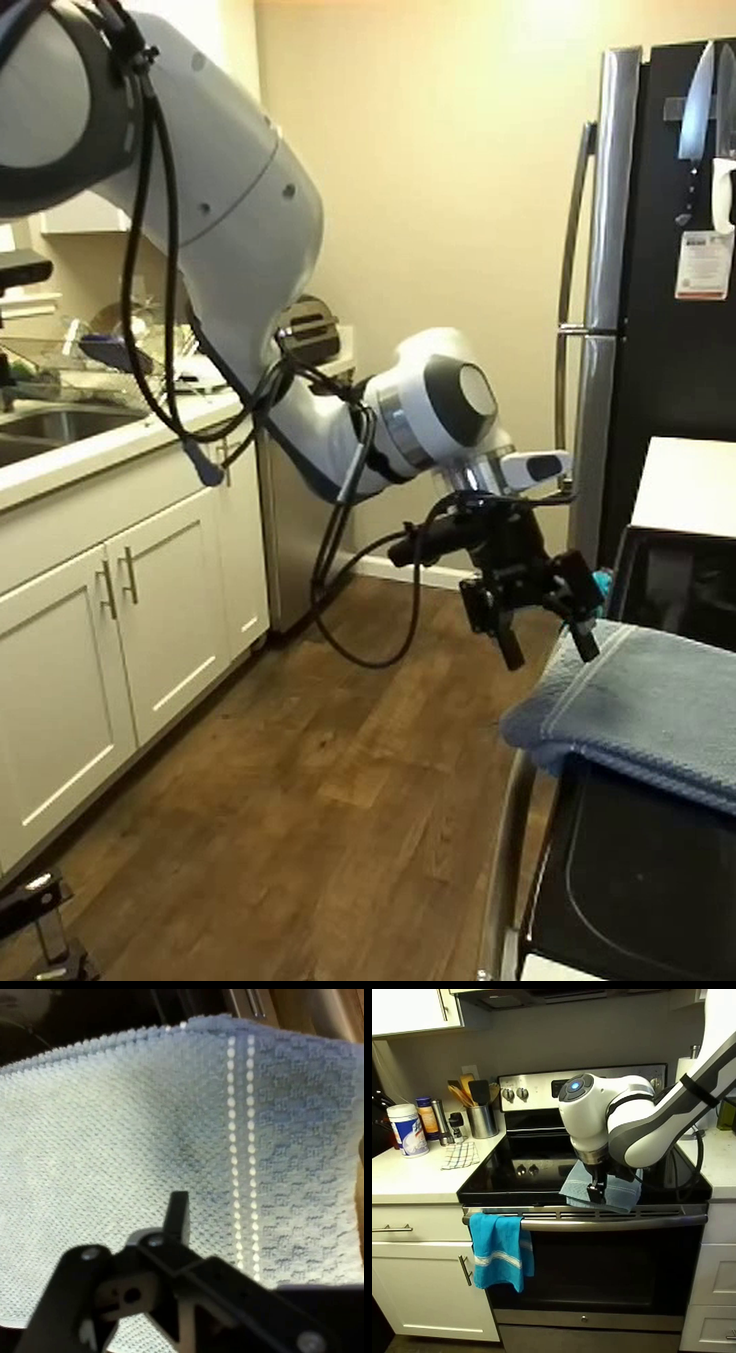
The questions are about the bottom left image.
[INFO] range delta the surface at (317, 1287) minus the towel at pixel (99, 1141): -13 cm
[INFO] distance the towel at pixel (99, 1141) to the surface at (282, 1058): 12 cm
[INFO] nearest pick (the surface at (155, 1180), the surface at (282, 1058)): The surface at (282, 1058)
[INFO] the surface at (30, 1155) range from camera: 27 cm
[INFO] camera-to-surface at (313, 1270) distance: 18 cm
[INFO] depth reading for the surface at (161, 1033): 19 cm
